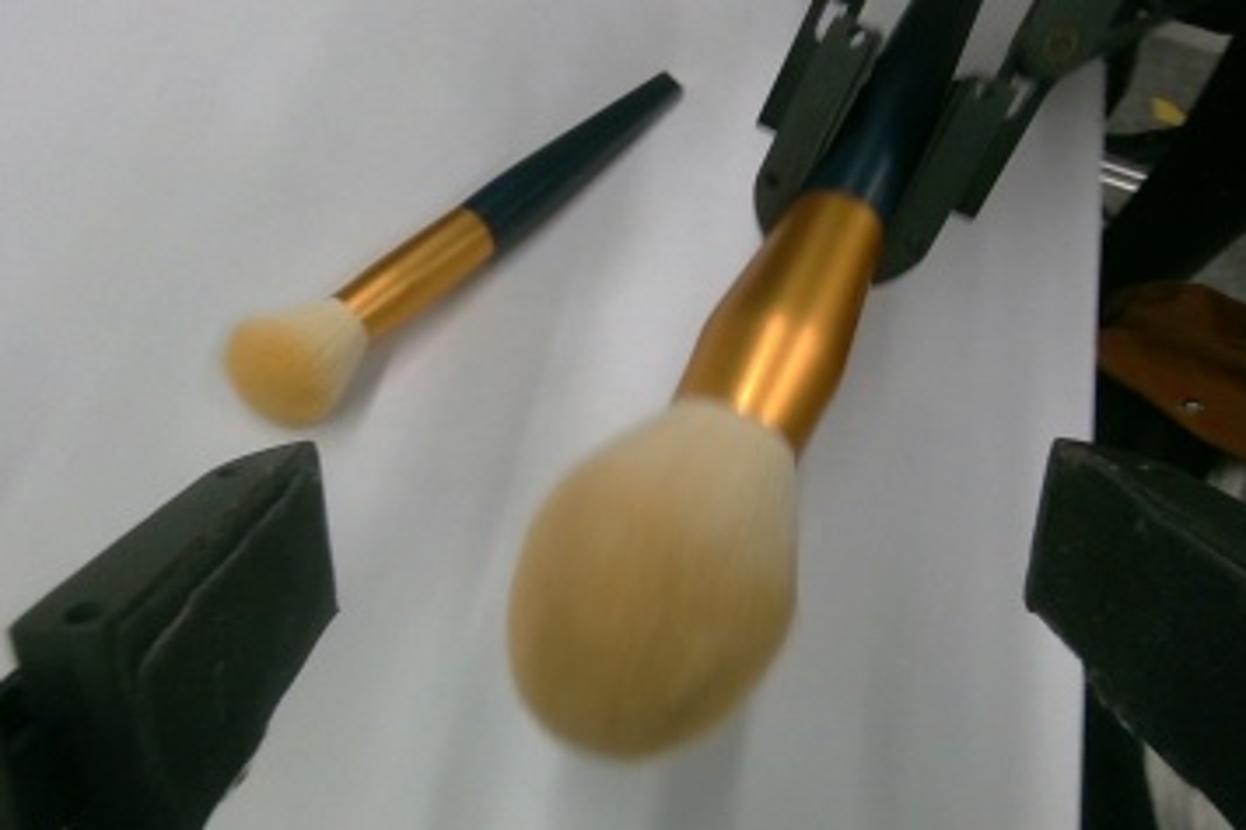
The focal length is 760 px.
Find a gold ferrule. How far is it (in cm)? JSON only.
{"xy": [768, 358], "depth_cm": 11.8}
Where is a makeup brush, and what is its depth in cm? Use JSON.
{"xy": [295, 348], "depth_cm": 18.4}
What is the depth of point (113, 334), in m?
0.203
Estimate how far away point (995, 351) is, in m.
0.243
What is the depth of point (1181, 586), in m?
0.070
